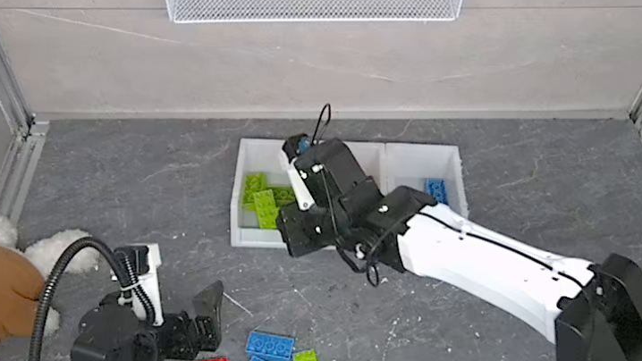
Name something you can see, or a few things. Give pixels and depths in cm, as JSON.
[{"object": "blue lego brick", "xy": [281, 348], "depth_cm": 91.8}]
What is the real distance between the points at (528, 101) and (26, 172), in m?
0.954
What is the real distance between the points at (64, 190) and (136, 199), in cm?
13.2
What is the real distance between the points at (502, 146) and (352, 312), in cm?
44.3
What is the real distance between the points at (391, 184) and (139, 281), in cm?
47.2
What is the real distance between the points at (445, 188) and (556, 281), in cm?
56.1
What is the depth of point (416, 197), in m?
0.681
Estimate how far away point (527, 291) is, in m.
0.548
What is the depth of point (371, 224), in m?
0.660
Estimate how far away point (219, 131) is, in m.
1.216
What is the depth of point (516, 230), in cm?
107.7
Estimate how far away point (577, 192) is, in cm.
112.5
